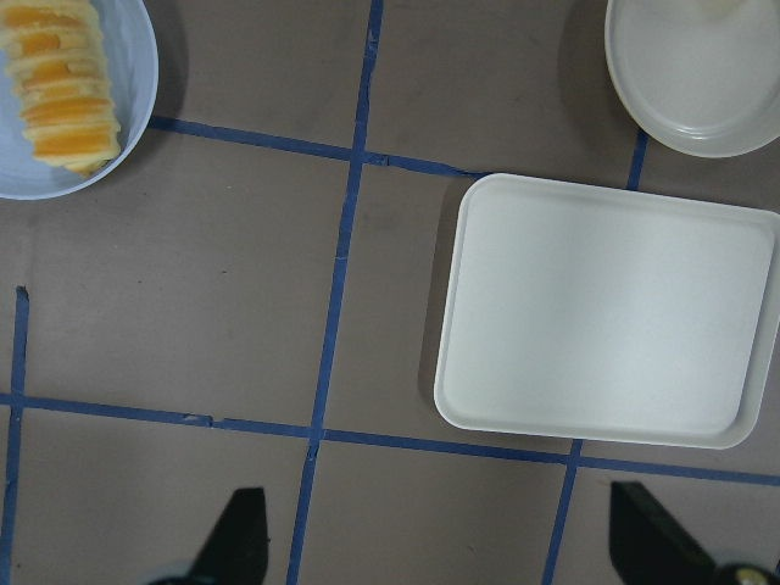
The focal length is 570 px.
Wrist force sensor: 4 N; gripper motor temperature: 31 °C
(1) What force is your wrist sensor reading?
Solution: 4 N
(2) If we only count the gripper's forward direction, how far is the bread at pixel (54,98) from the fingertips? I need it in millimeters. Leave out the unit.
Solution: 250
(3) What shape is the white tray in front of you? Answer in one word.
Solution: Rectangular
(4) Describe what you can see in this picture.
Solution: A brown surface marked with a grid of blue tape holds an empty white tray, a plate with a yellow and orange ridged item on it, and part of another white dish, with dark gripper fingertips at the bottom edge.
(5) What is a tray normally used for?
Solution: It is used for holding or carrying items.
(6) how much sideways and how much vertical for the gripper to target the bread at pixel (54,98)
I need it in millimeters. Leave out the unit. Positive means right and down.
Solution: [-247, -166]
